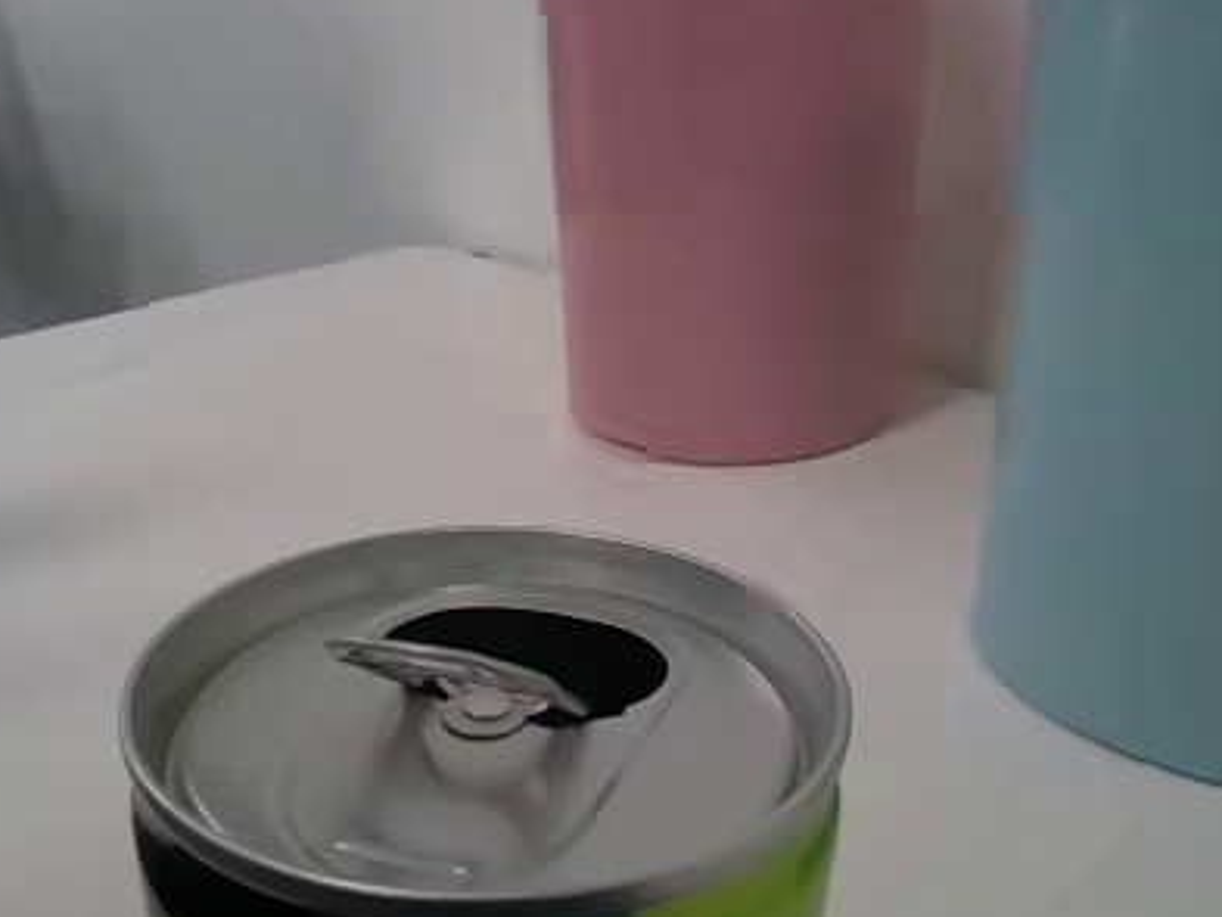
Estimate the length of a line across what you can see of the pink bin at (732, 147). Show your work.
Actual span ≈ 14.6 cm
Edges: (555, 174), (918, 151)
Span in pixels = sqrt((918 - 555)^2 + (174 - 151)^2) = 364 px
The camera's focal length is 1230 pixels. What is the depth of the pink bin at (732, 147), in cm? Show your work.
Distance = focal length * actual span / span in pixels = 1230 * 14.6 / 364 = 49.3 cm
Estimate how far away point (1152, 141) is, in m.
0.263
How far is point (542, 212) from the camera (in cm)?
83.7
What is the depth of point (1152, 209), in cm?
26.8
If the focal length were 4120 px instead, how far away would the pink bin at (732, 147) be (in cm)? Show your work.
Distance = focal length * actual span / span in pixels = 4120 * 14.6 / 364 = 165.3 cm
